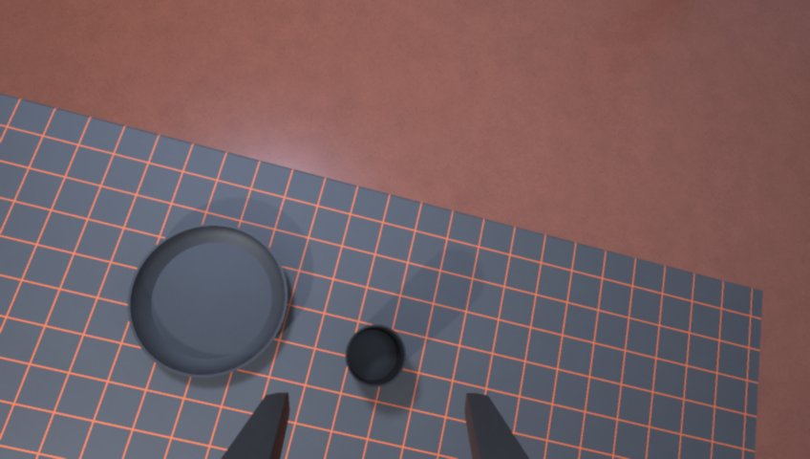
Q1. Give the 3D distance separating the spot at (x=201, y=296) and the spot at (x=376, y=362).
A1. 17 cm

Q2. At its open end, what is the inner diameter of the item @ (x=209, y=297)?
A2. 13 cm

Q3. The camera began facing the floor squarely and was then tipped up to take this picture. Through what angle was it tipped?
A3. 15°

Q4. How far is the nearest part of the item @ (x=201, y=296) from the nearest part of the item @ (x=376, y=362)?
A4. 6 cm

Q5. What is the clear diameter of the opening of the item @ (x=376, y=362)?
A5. 5 cm

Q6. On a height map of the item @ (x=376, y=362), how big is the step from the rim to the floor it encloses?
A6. 5 cm

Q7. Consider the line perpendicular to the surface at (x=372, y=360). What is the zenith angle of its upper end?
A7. 0°

